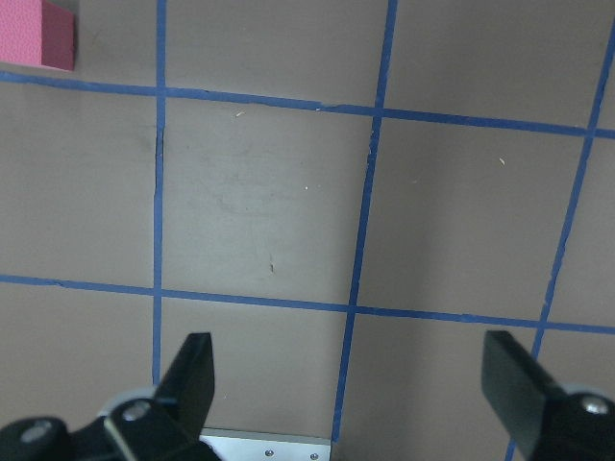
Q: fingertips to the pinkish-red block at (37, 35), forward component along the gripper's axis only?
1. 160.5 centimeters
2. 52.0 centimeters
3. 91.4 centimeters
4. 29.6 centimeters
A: 4.
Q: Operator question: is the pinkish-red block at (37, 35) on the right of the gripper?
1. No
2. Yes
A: 1.
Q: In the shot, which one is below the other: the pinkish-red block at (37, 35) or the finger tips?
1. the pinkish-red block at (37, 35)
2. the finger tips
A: 2.
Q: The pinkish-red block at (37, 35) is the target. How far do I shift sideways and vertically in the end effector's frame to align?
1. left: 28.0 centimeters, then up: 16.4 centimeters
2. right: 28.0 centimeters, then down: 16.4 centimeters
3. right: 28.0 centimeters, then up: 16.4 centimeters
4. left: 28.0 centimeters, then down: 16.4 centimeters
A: 1.
